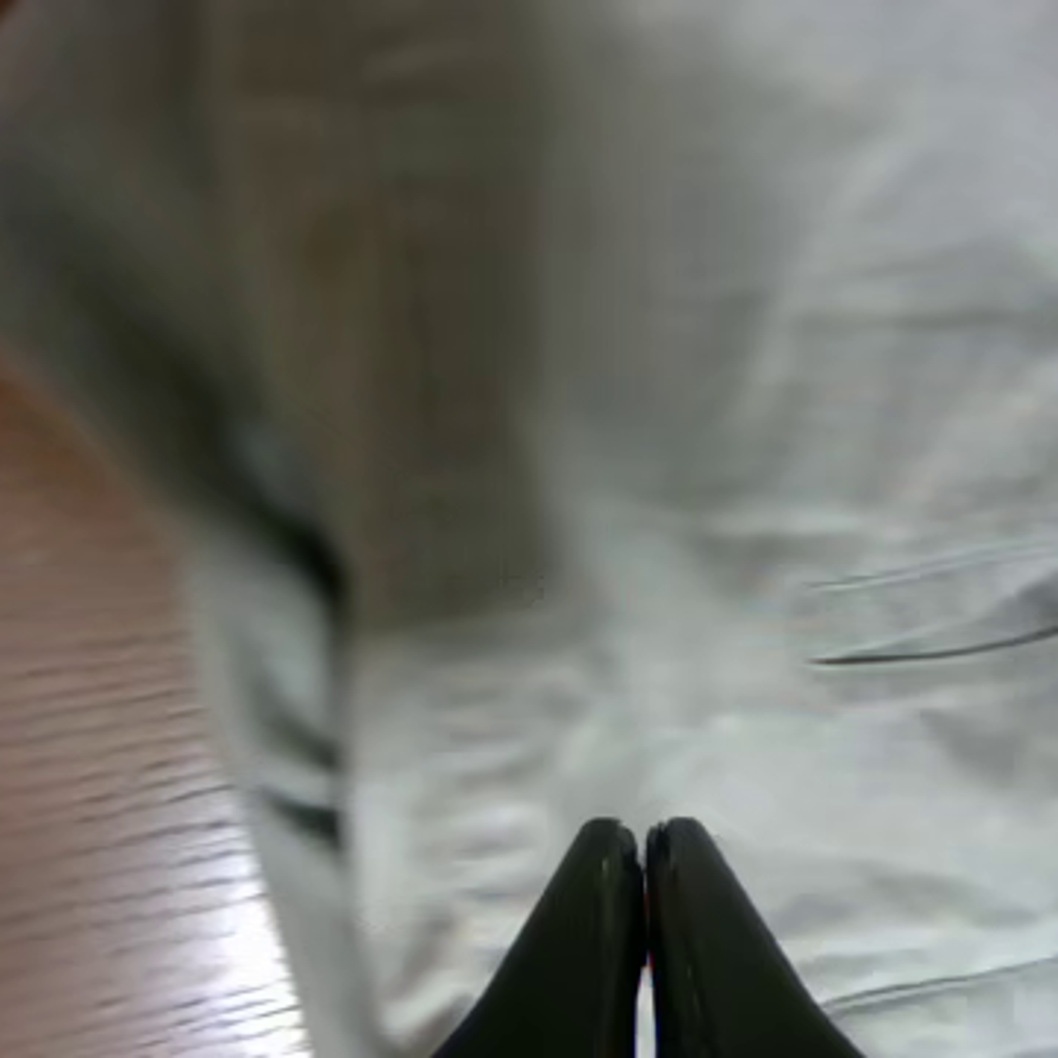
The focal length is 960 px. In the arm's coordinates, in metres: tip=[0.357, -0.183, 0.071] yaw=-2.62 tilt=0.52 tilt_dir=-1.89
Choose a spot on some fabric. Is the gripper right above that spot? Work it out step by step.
Fabric: pixel (727, 377)
Spot straight below the gripper: (502, 715)
Gap right in the picture ≈ 0.037 m
Gap up in the picture ≈ 0.051 m
Picture right, in the arm's axes = (cos(yaw), sin(yaw)) = (cos(-2.62), sin(-2.62)) = (-0.867, -0.498)
Picture up, in the arm's axes = (-sin(yaw), cos(yaw)) = (0.498, -0.867)
Move = gap right × picture right + gap up × picture up = 0.037 × (-0.867, -0.498) + 0.051 × (0.498, -0.867) = (-0.007, -0.063) m
Target = tip + move = (0.357, -0.183) + (-0.007, -0.063) = (0.350, -0.246) m
Distance to move = √((-0.007)² + (-0.063)²) = 0.063 m
Lined up (within 0.02 m)? 0.063 ≥ 0.02, so no
